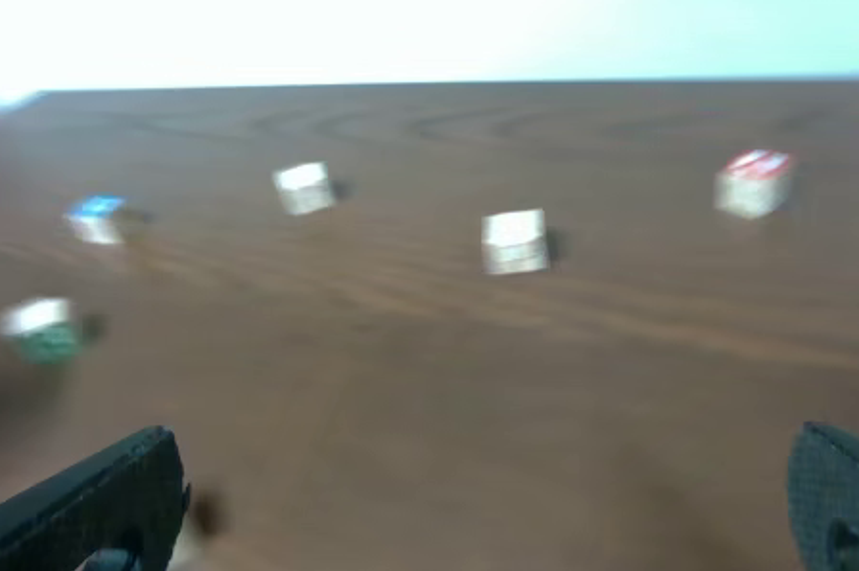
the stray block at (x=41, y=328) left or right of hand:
Left.
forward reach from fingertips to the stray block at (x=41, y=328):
27.5 cm.
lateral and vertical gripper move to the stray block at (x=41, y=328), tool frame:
Left: 29.0 cm, down: 14.8 cm.
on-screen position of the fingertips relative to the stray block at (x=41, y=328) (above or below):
Below.
